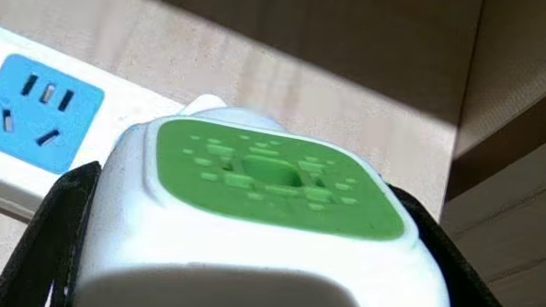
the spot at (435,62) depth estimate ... 28.5 cm.
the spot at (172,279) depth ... 6.9 cm.
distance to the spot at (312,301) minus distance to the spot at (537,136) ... -16.7 cm.
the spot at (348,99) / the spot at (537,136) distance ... 7.2 cm.
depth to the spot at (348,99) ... 26.1 cm.
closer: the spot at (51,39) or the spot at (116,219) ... The spot at (116,219).
